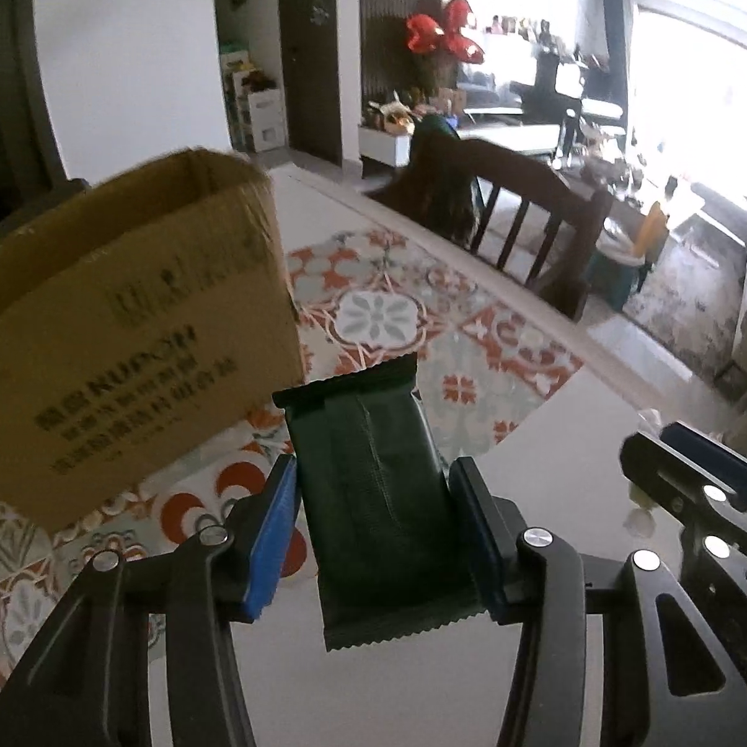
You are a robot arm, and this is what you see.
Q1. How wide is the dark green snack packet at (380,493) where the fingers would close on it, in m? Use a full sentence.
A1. The physical width of the dark green snack packet at (380,493) comes out to 0.045 m.

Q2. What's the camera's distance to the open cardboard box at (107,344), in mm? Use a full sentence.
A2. The camera sees the open cardboard box at (107,344) at a depth of 146 mm.

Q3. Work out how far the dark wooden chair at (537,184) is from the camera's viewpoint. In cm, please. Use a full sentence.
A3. The distance from the camera to the dark wooden chair at (537,184) is 44.9 cm.

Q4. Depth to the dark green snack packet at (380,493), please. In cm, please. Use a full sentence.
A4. From where the picture was taken, the dark green snack packet at (380,493) is about 11.1 cm away.

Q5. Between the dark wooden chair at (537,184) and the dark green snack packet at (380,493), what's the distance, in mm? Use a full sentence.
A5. The Euclidean distance from the dark wooden chair at (537,184) to the dark green snack packet at (380,493) measures 500 mm.

